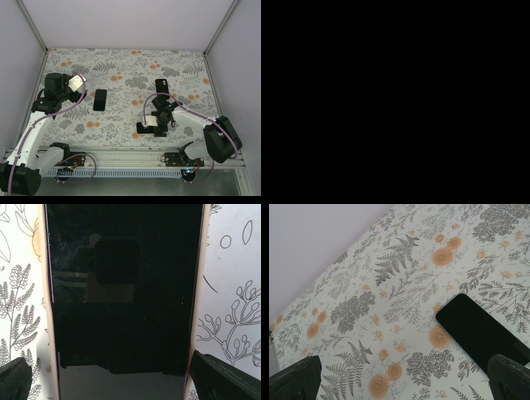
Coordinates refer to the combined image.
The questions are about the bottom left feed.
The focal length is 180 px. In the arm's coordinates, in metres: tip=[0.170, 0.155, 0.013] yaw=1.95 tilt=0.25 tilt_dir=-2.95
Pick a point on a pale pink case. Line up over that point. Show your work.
Pale pink case: pixel (122, 298)
Where the gripper would land: (113, 359)
Error right in the picture ≈ 0.006 m
Error up in the picture ≈ 0.036 m
Picture right, in the arm's axes = (cos(yaw), sin(yaw)) = (cos(1.95), sin(1.95)) = (-0.370, 0.929)
Picture up, in the arm's axes = (-sin(yaw), cos(yaw)) = (-0.929, -0.370)
Move = error right × picture right + error up × picture up = 0.006 × (-0.370, 0.929) + 0.036 × (-0.929, -0.370) = (-0.036, -0.008) m
New position = tip + move = (0.170, 0.155) + (-0.036, -0.008) = (0.134, 0.147) m
Length of the move = √((-0.036)² + (-0.008)²) = 0.037 m
Lined up to begin with (within 0.02 m)? 0.037 ≥ 0.02, so no
